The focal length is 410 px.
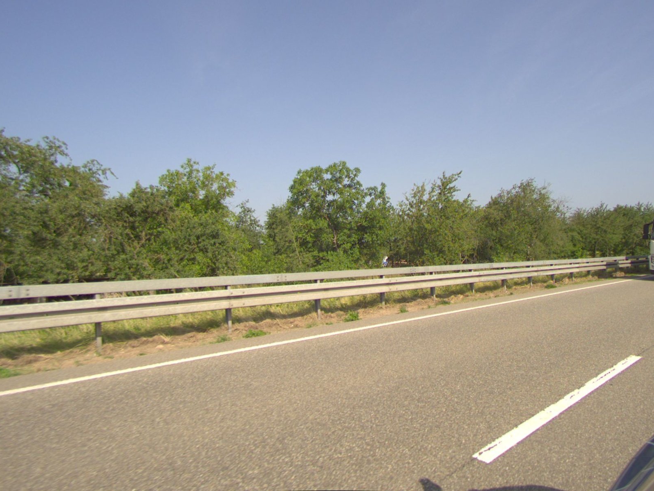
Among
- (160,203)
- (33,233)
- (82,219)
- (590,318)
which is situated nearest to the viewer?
(590,318)

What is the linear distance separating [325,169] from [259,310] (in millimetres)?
31925

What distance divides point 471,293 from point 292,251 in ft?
83.2

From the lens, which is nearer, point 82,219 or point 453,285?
point 453,285

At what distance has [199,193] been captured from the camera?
34635 mm

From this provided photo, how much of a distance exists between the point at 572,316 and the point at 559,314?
0.30 meters

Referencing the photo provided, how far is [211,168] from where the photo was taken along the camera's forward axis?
31.9 metres

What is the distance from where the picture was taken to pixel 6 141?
2331cm

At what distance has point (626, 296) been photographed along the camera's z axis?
1128 cm

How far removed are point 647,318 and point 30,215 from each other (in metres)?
23.5

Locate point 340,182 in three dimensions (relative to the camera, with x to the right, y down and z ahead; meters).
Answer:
(1.43, -6.34, 42.19)

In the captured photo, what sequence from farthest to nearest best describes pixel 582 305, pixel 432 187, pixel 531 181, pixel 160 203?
pixel 531 181 > pixel 432 187 > pixel 160 203 > pixel 582 305

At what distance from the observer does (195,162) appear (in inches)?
1282

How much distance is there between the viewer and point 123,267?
19527 millimetres

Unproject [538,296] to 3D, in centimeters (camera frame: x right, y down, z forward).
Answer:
(595, 138, 1136)

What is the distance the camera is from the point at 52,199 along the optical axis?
24433 mm

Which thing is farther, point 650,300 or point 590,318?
point 650,300

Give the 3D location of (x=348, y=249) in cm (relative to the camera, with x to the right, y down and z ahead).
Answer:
(205, 34, 3933)

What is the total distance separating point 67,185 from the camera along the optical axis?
81.5 ft

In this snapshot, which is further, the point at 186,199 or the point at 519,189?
the point at 519,189

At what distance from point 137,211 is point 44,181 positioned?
1090 cm

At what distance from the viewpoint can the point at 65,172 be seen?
27.2m

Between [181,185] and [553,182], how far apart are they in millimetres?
49254
